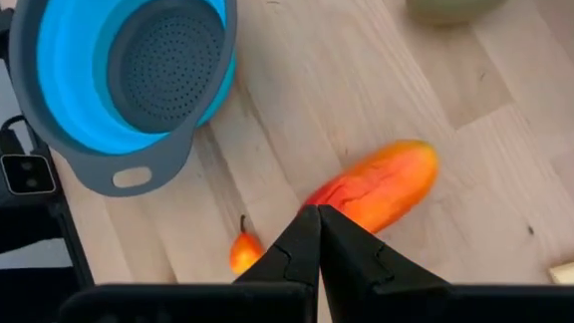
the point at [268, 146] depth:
29.2 centimetres.
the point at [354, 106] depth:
27.7 centimetres.
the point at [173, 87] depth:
31.0 centimetres.
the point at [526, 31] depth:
25.0 centimetres.
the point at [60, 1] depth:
27.6 centimetres.
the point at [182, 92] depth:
30.7 centimetres.
